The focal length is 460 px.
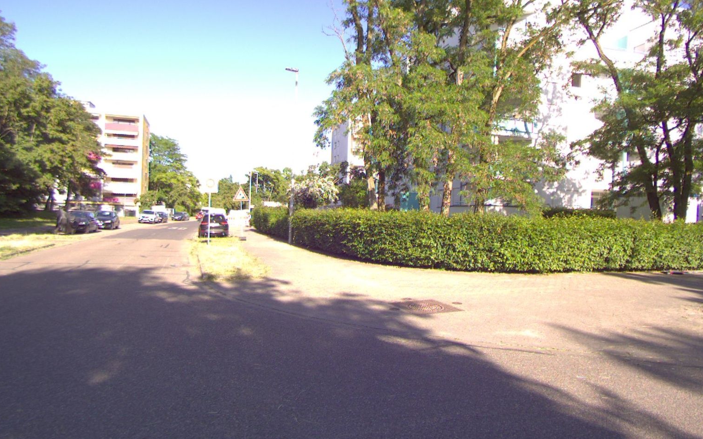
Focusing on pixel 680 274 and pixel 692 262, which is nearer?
pixel 680 274

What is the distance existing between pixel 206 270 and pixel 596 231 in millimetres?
10748

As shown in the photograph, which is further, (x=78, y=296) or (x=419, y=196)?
(x=419, y=196)

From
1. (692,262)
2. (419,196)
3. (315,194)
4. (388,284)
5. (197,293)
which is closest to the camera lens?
(197,293)

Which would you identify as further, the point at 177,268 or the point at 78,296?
the point at 177,268

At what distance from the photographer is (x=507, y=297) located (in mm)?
9201

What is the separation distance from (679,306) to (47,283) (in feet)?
40.8

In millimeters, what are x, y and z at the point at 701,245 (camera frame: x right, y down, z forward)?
(11336, 823, 15310)

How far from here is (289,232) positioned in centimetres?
2343

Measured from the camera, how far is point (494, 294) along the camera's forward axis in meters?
9.43

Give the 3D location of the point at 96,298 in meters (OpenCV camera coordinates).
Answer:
(-4.43, 1.33, 7.73)

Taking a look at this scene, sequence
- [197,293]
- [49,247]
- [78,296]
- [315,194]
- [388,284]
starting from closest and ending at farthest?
1. [78,296]
2. [197,293]
3. [388,284]
4. [49,247]
5. [315,194]

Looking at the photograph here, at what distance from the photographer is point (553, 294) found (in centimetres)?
962

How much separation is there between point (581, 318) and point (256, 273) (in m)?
7.36

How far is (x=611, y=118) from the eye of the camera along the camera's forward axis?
2178 cm

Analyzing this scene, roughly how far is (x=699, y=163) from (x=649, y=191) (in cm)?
365

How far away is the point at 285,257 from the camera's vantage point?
598 inches

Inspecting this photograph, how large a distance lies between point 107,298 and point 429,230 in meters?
8.24

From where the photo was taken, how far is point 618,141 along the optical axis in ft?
74.1

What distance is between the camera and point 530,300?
8.90 meters

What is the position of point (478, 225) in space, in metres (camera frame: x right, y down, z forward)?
(3.43, 0.14, 12.54)

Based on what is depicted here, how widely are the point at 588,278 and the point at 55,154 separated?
126 feet

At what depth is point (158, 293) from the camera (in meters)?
8.47
